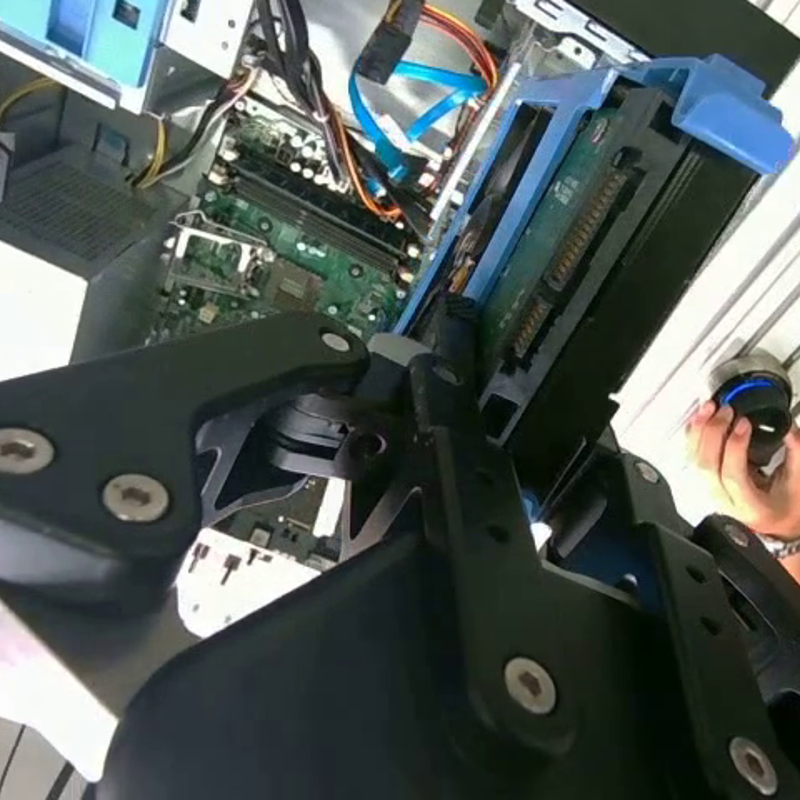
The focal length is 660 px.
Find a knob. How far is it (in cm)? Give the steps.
Position in the image: (752, 409)
Opposite edges: (733, 359), (782, 440)
Span in the image = √((782 - 733)² + (440 - 359)²) = 95 px
Physical span ≈ 7.7 cm
Depth = focal length · physical span / span in the image = 660 · 7.7 / 95 = 53.5 cm
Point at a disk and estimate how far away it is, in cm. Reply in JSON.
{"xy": [577, 284], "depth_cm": 11.7}
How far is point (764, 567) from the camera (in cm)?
11.4
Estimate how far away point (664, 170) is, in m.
0.11
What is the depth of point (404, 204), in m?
0.42
